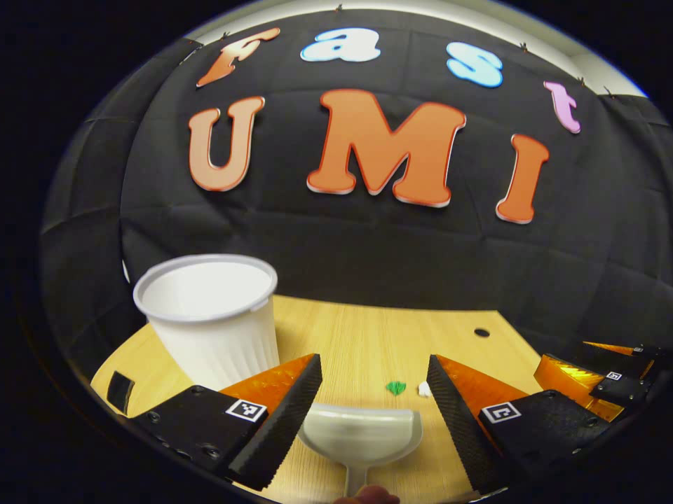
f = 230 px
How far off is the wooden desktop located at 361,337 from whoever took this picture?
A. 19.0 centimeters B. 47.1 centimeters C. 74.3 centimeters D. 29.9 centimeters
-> B
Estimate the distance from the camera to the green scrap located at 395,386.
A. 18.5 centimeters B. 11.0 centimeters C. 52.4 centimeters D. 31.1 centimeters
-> D
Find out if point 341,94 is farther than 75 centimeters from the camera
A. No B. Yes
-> A
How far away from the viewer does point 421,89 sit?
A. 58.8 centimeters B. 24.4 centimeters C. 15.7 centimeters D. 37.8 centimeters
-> D
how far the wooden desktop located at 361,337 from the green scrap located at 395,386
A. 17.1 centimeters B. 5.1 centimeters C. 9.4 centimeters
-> A
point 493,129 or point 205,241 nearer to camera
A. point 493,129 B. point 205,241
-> A
